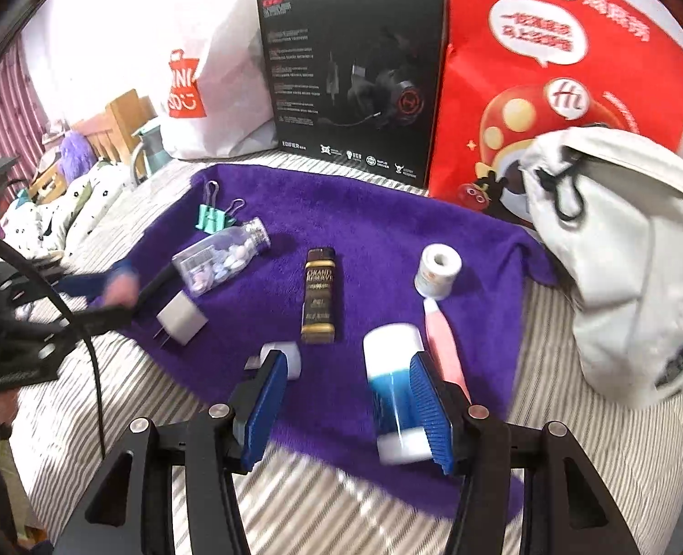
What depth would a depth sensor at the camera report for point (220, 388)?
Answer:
17.1 centimetres.
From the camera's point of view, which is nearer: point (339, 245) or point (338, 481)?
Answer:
Point (338, 481).
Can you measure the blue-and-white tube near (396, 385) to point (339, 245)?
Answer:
13.9 centimetres.
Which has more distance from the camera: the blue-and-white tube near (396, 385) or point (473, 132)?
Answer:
Point (473, 132).
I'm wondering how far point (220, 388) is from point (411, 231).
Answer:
19.8 centimetres.
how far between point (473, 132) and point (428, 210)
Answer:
8.3 centimetres.
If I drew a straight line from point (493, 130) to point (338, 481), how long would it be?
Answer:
27.8 centimetres.
